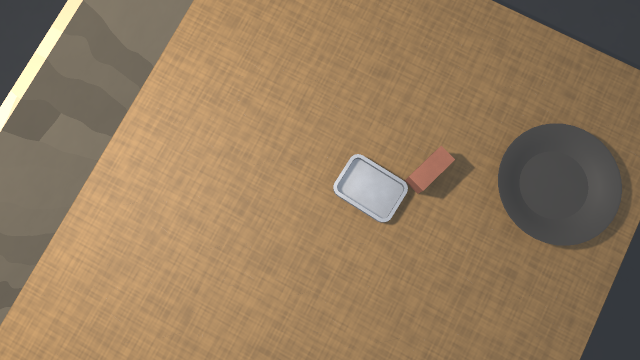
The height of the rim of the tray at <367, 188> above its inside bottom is 0.5 inches.
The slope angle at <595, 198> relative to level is 24°.
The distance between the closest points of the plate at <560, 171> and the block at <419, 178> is 3.0 inches.
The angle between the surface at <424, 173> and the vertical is 90°.
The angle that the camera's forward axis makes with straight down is 8°.
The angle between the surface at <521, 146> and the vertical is 60°.
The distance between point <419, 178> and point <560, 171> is 9.6 inches.
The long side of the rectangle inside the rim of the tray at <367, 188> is 3.7 inches.
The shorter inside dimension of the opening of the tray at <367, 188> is 2.6 inches.
